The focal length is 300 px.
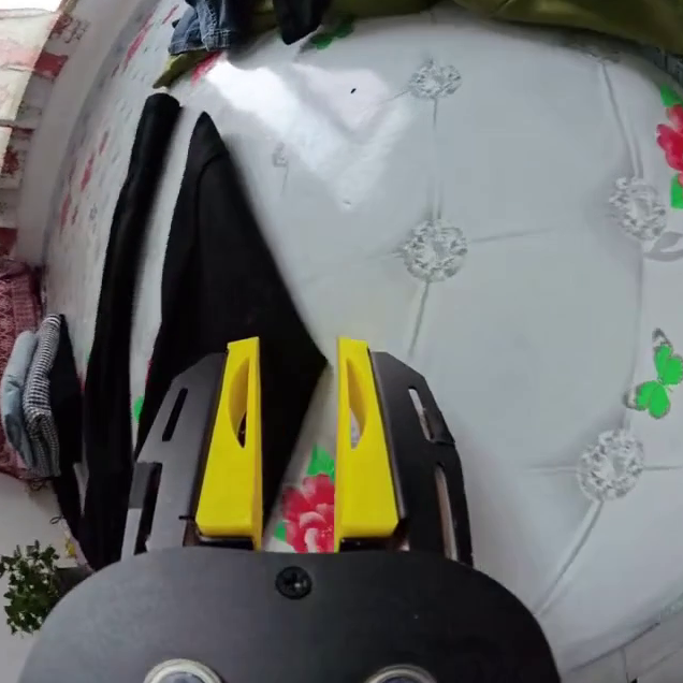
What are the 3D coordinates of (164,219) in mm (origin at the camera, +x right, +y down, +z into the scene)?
(-214, -155, 316)

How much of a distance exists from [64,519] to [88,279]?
0.976 metres

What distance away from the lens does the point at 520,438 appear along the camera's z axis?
13.2 centimetres

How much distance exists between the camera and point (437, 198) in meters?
0.155

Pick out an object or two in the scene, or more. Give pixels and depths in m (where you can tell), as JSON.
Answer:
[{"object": "bed", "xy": [519, 232], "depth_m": 0.134}, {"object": "potted plant", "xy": [31, 583]}]

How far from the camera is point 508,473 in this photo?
13.2cm

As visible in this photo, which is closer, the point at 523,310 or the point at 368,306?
the point at 523,310

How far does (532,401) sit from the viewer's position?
0.130 m

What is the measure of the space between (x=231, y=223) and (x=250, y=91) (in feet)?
0.537

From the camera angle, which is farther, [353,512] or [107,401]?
[107,401]

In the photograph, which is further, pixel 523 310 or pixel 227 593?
pixel 523 310

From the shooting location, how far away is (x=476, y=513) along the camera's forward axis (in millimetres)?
137

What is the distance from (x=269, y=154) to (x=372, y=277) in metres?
0.148

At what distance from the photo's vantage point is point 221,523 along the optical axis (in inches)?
2.18

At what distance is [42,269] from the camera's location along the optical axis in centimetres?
113.1

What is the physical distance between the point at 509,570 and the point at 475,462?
66 millimetres

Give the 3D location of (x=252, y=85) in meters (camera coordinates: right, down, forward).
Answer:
(-0.077, -0.266, 0.238)

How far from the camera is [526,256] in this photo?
0.133 metres
